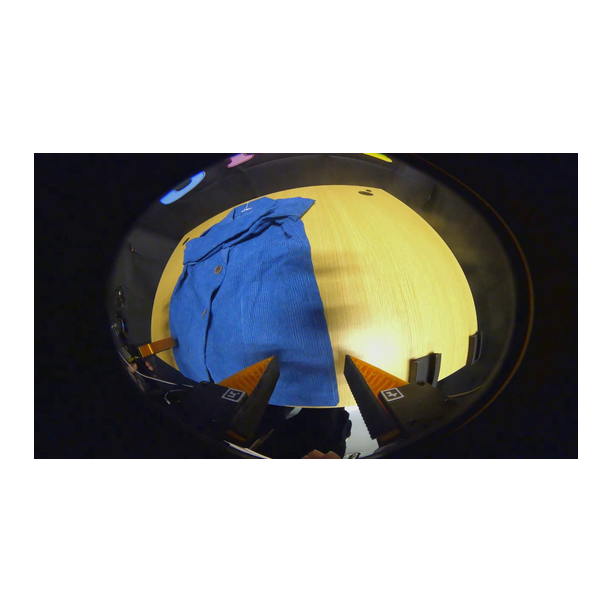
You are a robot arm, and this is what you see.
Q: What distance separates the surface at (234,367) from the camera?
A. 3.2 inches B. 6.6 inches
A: B
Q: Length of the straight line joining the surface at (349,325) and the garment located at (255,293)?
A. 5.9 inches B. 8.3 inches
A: A
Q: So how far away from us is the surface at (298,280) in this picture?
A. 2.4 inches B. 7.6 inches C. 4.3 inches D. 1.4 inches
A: B
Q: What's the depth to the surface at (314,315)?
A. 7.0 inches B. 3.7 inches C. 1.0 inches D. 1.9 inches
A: A
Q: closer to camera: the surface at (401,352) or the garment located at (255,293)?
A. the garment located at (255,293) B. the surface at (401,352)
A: B
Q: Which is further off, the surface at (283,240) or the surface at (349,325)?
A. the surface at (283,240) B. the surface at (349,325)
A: A
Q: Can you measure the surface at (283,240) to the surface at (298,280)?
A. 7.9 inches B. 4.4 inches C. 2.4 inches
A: B
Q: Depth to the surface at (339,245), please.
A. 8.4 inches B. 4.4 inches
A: A
